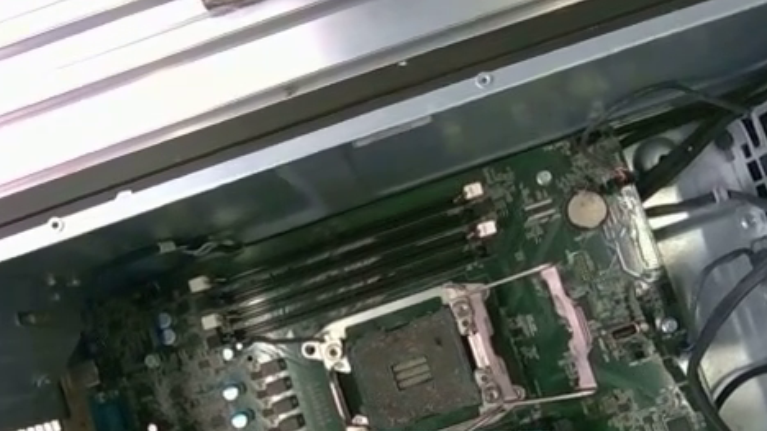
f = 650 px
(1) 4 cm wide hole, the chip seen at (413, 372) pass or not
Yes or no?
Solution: no
